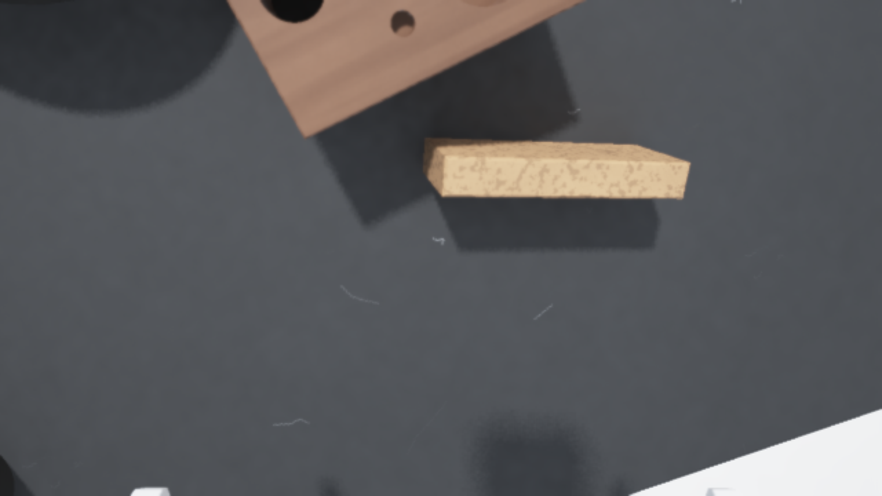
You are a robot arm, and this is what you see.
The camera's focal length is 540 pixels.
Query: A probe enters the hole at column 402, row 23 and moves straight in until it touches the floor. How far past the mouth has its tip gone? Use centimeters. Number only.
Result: 0.4
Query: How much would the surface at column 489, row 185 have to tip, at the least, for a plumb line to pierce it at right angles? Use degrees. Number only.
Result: 0
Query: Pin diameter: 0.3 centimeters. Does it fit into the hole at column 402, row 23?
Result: yes
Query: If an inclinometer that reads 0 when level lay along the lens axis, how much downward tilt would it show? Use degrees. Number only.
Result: 66
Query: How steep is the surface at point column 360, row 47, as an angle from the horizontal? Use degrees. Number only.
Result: 0
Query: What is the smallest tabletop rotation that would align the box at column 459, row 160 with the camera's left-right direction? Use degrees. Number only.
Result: 4
